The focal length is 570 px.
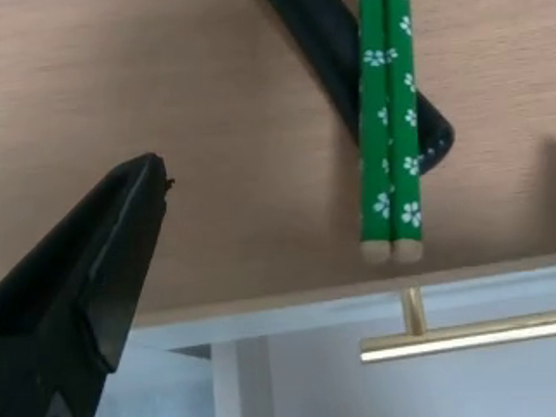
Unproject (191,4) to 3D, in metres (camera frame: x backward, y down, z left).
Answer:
(-0.178, -0.064, 0.027)

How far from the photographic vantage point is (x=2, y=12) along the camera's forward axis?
0.612ft

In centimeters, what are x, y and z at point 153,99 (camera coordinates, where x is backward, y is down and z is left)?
(-16.9, -3.2, 3.6)

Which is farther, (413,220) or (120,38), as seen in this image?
(120,38)

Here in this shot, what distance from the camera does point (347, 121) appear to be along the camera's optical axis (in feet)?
0.479

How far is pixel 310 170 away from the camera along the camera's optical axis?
0.153 metres

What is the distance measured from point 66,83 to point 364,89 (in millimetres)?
95

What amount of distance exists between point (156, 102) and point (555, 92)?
0.113 m

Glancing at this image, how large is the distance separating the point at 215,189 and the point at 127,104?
4.0cm

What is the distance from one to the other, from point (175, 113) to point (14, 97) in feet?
0.167

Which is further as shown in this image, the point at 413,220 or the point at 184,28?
the point at 184,28

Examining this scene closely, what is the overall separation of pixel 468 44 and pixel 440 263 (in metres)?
0.064

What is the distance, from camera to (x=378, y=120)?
13.0 cm

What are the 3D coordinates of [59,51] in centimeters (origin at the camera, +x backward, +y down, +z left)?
(-18.1, -4.9, 6.7)

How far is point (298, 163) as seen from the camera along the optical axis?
0.154 m

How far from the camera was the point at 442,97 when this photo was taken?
5.88 inches

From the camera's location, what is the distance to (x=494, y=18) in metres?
0.156

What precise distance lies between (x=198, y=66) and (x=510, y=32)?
0.092 metres

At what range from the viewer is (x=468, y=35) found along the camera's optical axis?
15.5 cm

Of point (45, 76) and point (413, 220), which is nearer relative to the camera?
point (413, 220)

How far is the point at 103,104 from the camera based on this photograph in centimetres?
17.2
